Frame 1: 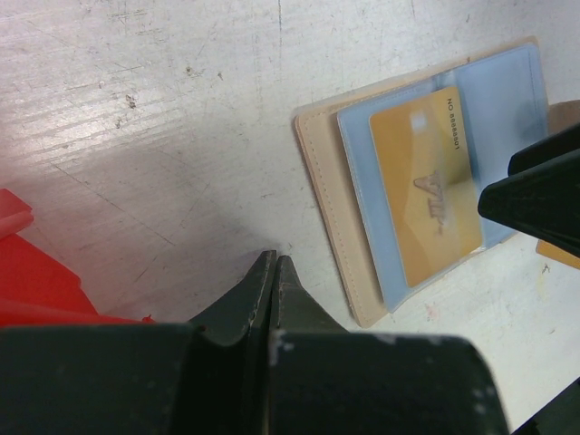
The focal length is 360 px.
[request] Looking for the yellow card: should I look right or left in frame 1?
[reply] Right
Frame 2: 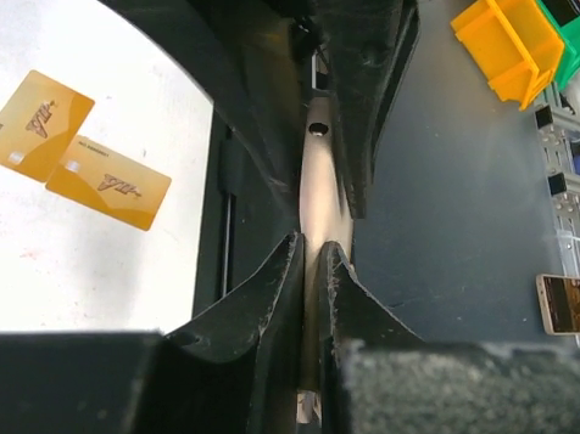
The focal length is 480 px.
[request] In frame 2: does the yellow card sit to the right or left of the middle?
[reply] Left
